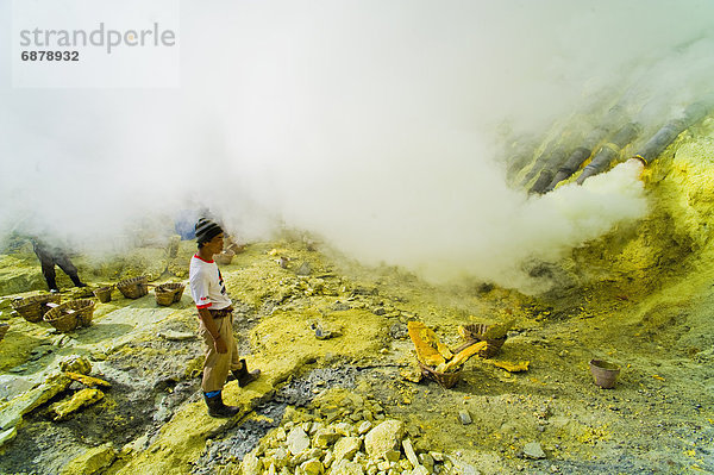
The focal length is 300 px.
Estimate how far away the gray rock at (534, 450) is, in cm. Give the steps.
Endpoints: (523, 453), (545, 453)
Physical span: about 17.7 cm
Apparent span = 545 - 523 = 22 px
Depth = focal length * physical span / apparent span = 300 * 17.7 / 22 = 241.4 cm
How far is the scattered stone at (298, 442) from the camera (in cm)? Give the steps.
Endpoints: (291, 429), (305, 450)
Physical span: about 19.7 cm
Apparent span = sqrt((305 - 291)^2 + (450 - 429)^2) = 25 px
Depth = focal length * physical span / apparent span = 300 * 19.7 / 25 = 236.4 cm
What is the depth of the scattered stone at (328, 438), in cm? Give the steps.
Endpoints: (313, 440), (340, 435)
Physical span: about 21.6 cm
Apparent span = sqrt((340 - 313)^2 + (440 - 435)^2) = 27 px
Depth = focal length * physical span / apparent span = 300 * 21.6 / 27 = 240.0 cm
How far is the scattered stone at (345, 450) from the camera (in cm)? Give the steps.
Endpoints: (333, 448), (360, 448)
Physical span: about 20.2 cm
Apparent span = 360 - 333 = 27 px
Depth = focal length * physical span / apparent span = 300 * 20.2 / 27 = 224.4 cm
